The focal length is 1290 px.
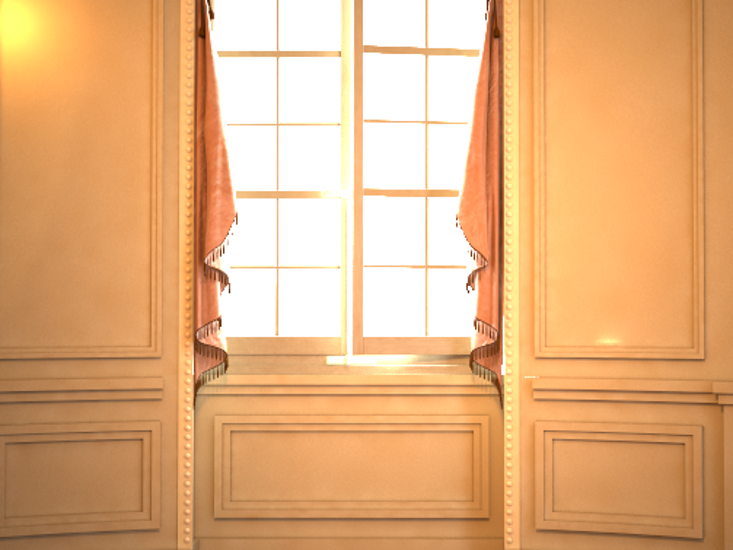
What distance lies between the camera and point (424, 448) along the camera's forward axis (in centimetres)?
566

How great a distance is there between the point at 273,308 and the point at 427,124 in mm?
1053

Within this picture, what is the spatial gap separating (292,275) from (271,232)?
0.68ft

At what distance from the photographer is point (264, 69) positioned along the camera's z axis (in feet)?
18.8

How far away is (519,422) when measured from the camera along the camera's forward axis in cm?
537

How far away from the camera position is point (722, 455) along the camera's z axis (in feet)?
16.6

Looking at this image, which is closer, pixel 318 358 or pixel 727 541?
pixel 727 541

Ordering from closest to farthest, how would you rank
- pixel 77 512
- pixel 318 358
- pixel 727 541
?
pixel 727 541, pixel 77 512, pixel 318 358

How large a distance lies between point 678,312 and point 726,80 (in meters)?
0.94

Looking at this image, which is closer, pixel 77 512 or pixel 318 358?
pixel 77 512

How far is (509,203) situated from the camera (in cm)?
539

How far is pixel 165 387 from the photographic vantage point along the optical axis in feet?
17.8

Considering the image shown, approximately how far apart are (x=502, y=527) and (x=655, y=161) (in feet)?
5.65

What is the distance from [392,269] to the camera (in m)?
5.61

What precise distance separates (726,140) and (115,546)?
2.98 metres

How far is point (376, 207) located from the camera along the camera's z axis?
221 inches

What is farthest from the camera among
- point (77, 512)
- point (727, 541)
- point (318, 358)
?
point (318, 358)

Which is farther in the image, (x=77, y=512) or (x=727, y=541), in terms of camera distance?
(x=77, y=512)

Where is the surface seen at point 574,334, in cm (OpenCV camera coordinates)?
(86, 25, 531)

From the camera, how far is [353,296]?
219 inches

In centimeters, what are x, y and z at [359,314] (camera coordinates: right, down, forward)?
(-3, 17, 556)

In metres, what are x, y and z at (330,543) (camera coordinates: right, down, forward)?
(-0.16, 1.17, 5.64)

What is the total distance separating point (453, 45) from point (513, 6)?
14.4 inches
